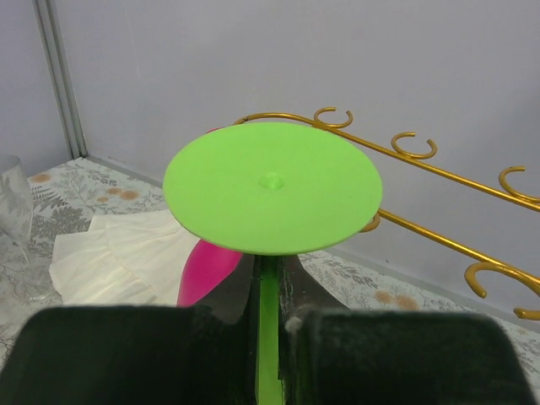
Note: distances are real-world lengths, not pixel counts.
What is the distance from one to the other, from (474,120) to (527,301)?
35.1 cm

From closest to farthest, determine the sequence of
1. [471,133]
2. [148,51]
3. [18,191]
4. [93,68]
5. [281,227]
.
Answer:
[281,227] < [18,191] < [471,133] < [148,51] < [93,68]

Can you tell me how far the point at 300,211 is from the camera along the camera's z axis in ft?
0.333

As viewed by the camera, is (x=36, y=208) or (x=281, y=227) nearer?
(x=281, y=227)

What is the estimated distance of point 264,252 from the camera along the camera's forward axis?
0.089 meters

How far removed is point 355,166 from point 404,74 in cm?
44.4

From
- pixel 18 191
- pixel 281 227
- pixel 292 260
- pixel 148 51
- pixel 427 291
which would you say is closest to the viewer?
pixel 281 227

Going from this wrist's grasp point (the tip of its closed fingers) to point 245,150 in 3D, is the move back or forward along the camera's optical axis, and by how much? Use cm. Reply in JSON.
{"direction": "back", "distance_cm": 2.4}

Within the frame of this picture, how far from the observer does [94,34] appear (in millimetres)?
686

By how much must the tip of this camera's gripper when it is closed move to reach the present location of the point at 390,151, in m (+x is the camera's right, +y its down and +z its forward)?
(0.089, -0.060, 0.100)

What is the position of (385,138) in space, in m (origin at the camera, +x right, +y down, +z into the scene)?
(0.186, -0.112, 0.546)

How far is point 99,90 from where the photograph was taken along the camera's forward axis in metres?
0.759

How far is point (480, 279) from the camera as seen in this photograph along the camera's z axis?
60.0 centimetres

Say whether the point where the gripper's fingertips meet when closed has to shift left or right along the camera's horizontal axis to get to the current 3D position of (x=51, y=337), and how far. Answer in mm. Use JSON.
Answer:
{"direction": "left", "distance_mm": 21}

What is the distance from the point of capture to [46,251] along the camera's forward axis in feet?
1.870

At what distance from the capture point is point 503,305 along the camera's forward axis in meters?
0.600

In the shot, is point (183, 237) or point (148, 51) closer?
point (183, 237)

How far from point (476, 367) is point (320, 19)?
55.8cm

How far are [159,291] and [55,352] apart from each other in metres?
0.482

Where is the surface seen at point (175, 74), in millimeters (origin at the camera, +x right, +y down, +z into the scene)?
(-194, -261, 652)

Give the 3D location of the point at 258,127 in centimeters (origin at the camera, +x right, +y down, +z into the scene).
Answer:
(-0.6, -3.2, 13.7)

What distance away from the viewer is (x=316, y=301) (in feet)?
0.270

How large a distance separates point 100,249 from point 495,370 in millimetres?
599

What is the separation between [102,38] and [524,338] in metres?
0.970

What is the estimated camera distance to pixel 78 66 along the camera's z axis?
751 mm

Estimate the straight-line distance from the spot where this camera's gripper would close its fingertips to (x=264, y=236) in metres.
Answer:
0.057

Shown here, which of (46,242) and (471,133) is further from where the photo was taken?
(46,242)
